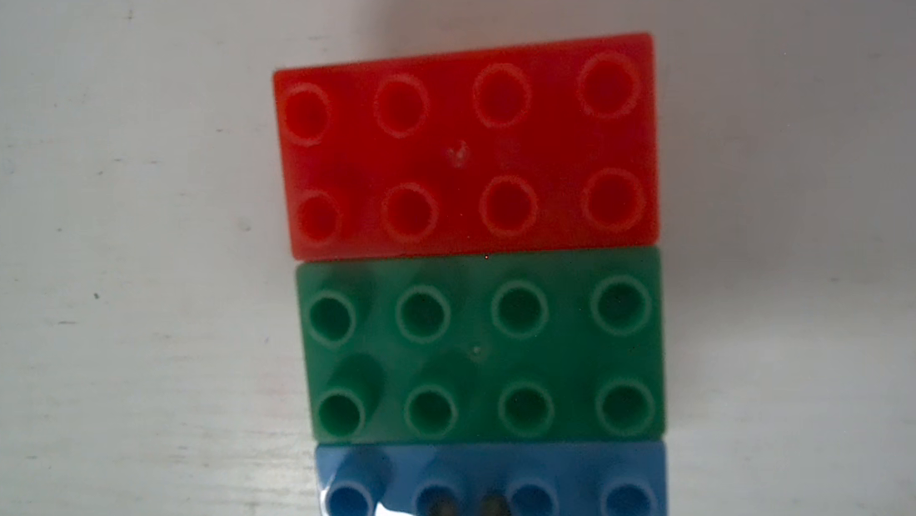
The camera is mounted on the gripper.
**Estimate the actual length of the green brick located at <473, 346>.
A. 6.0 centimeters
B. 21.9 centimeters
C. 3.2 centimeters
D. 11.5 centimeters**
A.

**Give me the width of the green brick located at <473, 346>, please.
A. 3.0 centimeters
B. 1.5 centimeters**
A.

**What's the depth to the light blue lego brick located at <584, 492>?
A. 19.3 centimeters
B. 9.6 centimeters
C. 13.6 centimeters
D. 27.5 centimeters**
B.

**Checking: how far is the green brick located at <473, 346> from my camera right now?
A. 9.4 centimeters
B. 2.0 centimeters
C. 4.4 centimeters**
A.

